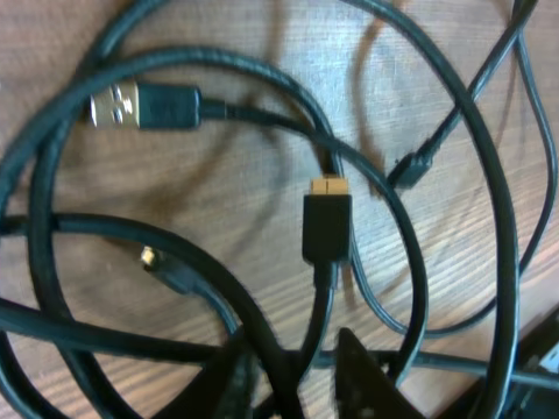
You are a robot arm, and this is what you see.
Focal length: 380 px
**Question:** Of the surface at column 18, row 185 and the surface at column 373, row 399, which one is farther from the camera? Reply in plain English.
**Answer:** The surface at column 18, row 185 is further away.

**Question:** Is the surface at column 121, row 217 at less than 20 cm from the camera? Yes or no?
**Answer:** yes

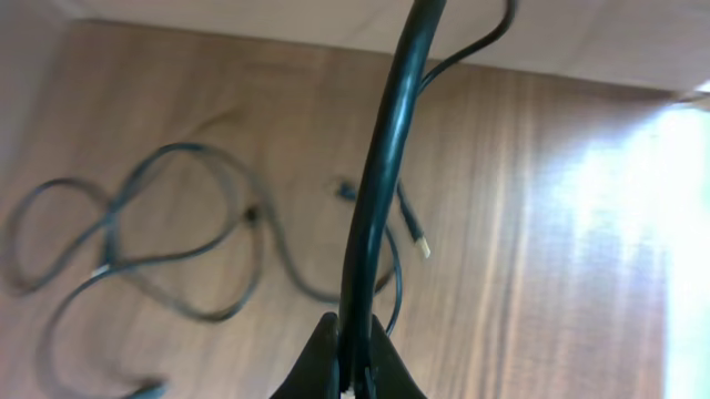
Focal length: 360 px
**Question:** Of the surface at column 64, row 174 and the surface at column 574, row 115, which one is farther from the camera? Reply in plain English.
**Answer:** The surface at column 64, row 174 is further away.

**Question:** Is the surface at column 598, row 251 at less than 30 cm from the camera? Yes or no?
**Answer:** no

